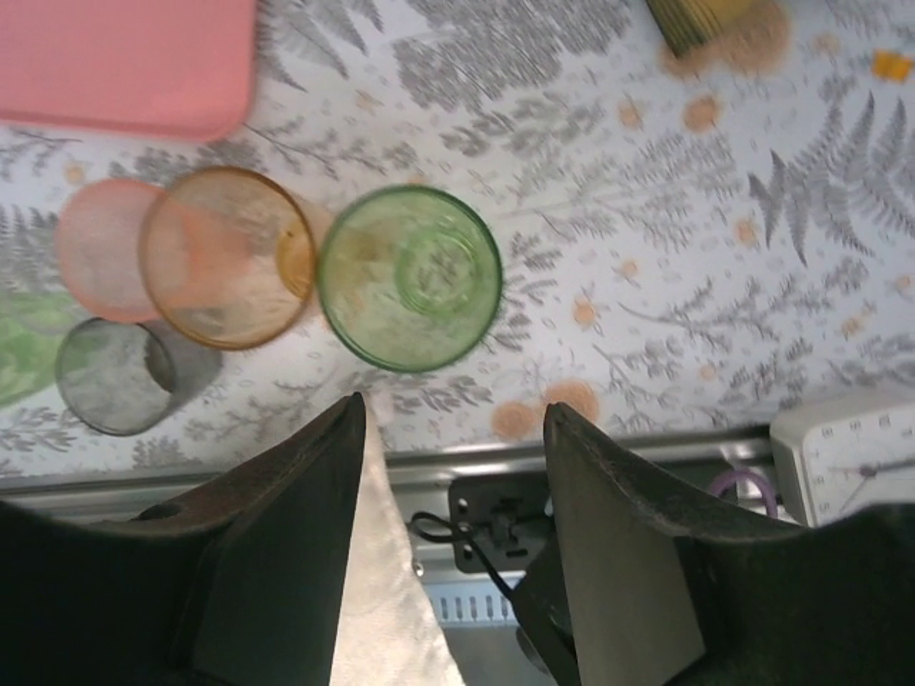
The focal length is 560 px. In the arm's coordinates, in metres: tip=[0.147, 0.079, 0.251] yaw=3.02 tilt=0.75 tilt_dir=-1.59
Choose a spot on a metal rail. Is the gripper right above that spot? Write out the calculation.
Metal rail: pixel (658, 449)
Spot straight below the gripper: (477, 355)
Gap right in the image ≈ 0.118 m
Gap up in the image ≈ -0.086 m
Image right, in the arm's axes = (cos(yaw), sin(yaw)) = (cos(3.02), sin(3.02)) = (-0.993, 0.121)
Image up, in the arm's axes = (-sin(yaw), cos(yaw)) = (-0.121, -0.993)
Move = gap right × image right + gap up × image up = 0.118 × (-0.993, 0.121) + (-0.086) × (-0.121, -0.993) = (-0.107, 0.100) m
Target = tip + move = (0.147, 0.079) + (-0.107, 0.100) = (0.040, 0.179) m
Distance to move = √((-0.107)² + 0.100²) = 0.146 m
Lined up (within 0.02 m)? 0.146 ≥ 0.02, so no
